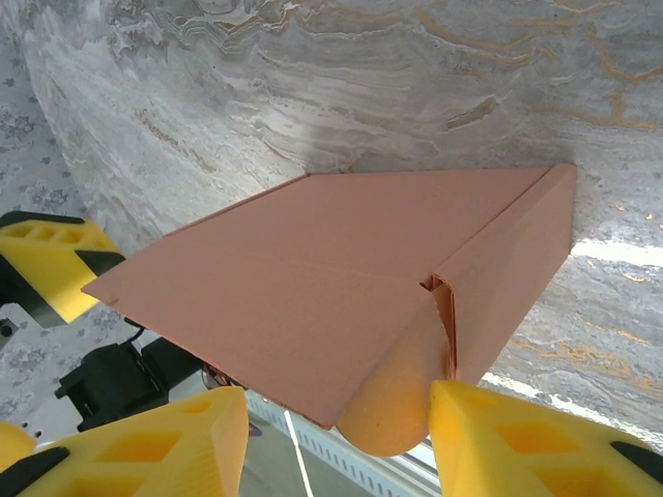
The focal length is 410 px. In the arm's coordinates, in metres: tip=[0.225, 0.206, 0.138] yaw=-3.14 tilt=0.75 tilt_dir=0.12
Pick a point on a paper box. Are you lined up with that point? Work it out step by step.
Paper box: pixel (339, 292)
Going straight down, the gripper lands at: (535, 220)
Error right in the picture ≈ -0.018 m
Error up in the picture ≈ 0.012 m, ignoring height (the point only appears below the landing spot because of the viewpoint)
Picture right, in the arm's axes = (cos(yaw), sin(yaw)) = (cos(-3.14), sin(-3.14)) = (-1.000, -0.002)
Picture up, in the arm's axes = (-sin(yaw), cos(yaw)) = (0.002, -1.000)
Move = error right * picture right + error up * picture up = -0.018 * (-1.000, -0.002) + 0.012 * (0.002, -1.000) = (0.018, -0.012) m
New position = tip + move = (0.225, 0.206) + (0.018, -0.012) = (0.243, 0.194) m
Length of the move = sqrt(0.018^2 + (-0.012)^2) = 0.022 m
Lined up (within 0.02 m)? 0.022 >= 0.02, so no
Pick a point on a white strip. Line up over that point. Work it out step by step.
White strip: pixel (604, 251)
Going straight down, the gripper lands at: (535, 220)
Error right in the picture ≈ 0.028 m
Error up in the picture ≈ -0.005 m
Picture right, in the arm's axes = (cos(yaw), sin(yaw)) = (cos(-3.14), sin(-3.14)) = (-1.000, -0.002)
Picture up, in the arm's axes = (-sin(yaw), cos(yaw)) = (0.002, -1.000)
Move = error right * picture right + error up * picture up = 0.028 * (-1.000, -0.002) + (-0.005) * (0.002, -1.000) = (-0.028, 0.005) m
New position = tip + move = (0.225, 0.206) + (-0.028, 0.005) = (0.197, 0.211) m
Length of the move = sqrt((-0.028)^2 + 0.005^2) = 0.028 m
Already lined up (within 0.02 m)? 0.028 >= 0.02, so no
